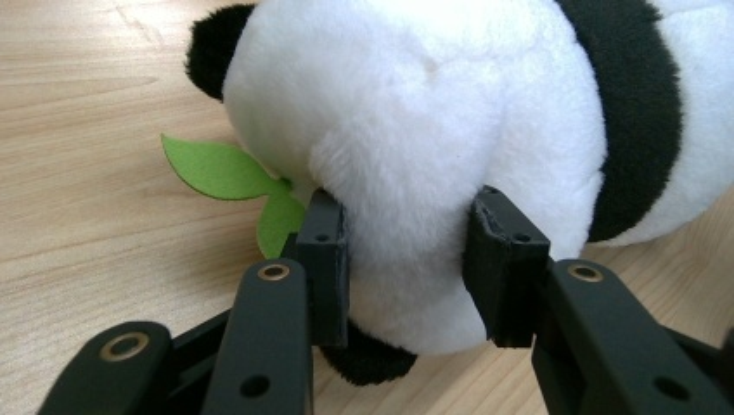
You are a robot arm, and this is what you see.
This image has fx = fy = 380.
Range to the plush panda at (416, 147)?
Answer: Its depth is about 10.1 centimeters.
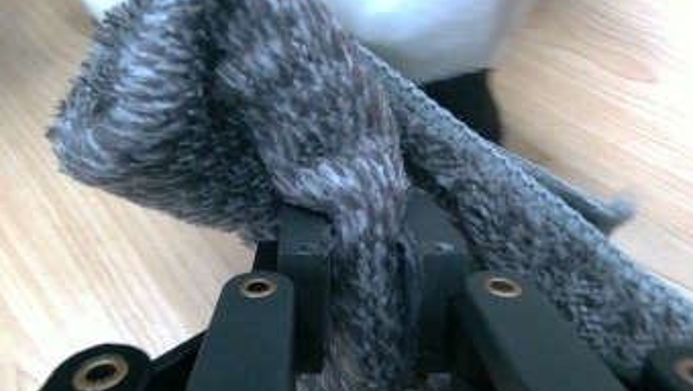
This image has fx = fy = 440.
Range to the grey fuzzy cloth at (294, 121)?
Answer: Its depth is about 8.7 centimeters.
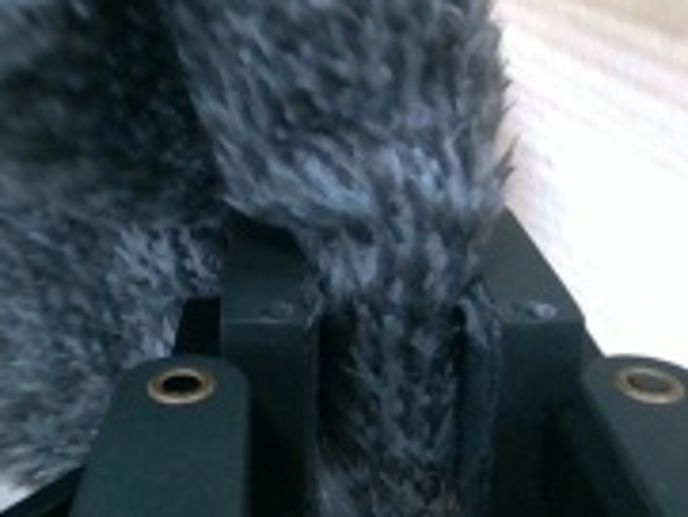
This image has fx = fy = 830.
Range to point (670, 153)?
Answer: Its depth is about 17.4 centimeters.
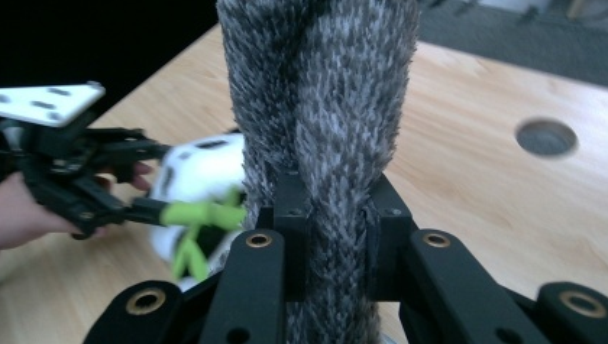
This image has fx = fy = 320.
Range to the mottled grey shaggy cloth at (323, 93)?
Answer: Its depth is about 8.3 centimeters.
